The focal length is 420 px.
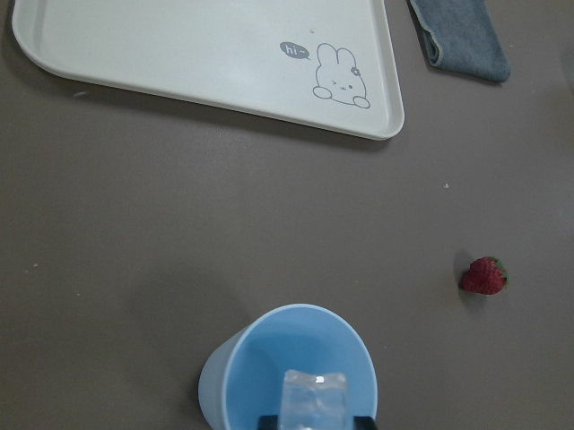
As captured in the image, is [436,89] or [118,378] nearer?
[118,378]

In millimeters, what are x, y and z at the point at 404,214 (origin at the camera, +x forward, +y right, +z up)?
(361, 102, 3)

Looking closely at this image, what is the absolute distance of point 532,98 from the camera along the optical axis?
52.0 cm

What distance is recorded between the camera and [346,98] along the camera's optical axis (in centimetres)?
37.3

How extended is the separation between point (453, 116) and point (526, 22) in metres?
0.277

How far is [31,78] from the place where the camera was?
25.9 centimetres

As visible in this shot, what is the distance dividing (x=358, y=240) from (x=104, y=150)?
194 mm

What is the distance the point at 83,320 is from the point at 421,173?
0.982ft

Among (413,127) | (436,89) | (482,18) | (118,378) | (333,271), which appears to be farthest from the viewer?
(482,18)

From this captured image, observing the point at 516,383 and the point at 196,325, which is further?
the point at 516,383

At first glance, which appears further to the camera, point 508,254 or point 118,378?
point 508,254

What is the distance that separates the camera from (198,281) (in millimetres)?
264

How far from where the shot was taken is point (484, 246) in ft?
1.286

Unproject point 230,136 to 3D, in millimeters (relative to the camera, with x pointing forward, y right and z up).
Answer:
(309, -42, 60)

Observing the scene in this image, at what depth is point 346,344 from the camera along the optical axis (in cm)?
21.2

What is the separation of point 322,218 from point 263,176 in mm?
56

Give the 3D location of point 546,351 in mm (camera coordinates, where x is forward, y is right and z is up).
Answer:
(382, 239, -124)

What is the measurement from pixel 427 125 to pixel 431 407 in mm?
256

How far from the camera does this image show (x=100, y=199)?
254 millimetres

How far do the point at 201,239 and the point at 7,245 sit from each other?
107 millimetres

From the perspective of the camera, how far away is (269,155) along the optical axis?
12.56 inches

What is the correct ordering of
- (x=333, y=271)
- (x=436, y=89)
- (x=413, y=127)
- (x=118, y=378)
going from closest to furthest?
(x=118, y=378), (x=333, y=271), (x=413, y=127), (x=436, y=89)

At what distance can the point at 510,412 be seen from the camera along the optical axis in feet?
1.117
